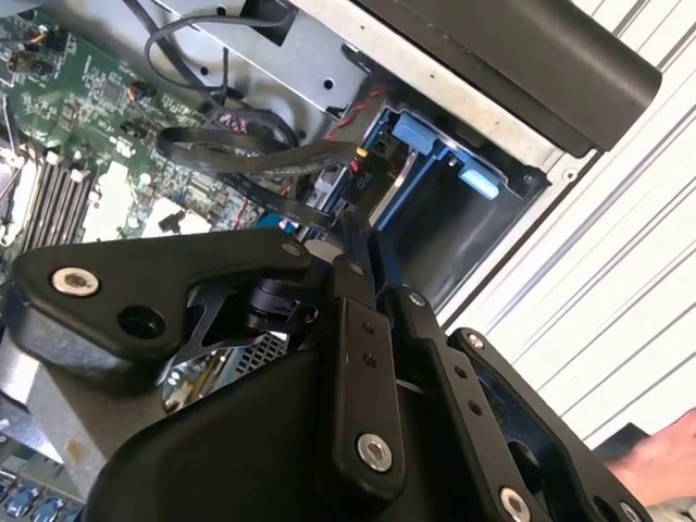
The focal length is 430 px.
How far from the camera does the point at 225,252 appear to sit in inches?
3.90

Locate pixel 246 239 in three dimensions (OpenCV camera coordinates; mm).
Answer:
(-25, -5, 108)

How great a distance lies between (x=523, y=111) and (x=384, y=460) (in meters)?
0.129

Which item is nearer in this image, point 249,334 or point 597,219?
point 249,334

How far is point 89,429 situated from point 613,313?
0.390 m

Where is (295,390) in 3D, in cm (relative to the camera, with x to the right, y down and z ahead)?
(-0.9, 2.4, 8.0)

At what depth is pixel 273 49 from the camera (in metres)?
0.214

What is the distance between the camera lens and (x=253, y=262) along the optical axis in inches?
3.99

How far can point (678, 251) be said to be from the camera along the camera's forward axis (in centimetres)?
32.5

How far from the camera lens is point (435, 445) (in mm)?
81

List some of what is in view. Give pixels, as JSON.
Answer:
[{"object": "flat black wire", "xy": [251, 158]}]

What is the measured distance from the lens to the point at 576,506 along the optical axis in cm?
7.9

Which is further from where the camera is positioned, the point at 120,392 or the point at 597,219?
the point at 597,219

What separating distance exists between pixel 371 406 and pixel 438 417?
0.060 feet

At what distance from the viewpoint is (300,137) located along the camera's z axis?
0.316m

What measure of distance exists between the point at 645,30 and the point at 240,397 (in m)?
0.328

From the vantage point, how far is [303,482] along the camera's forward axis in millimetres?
64

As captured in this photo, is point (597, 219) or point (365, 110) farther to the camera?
point (597, 219)
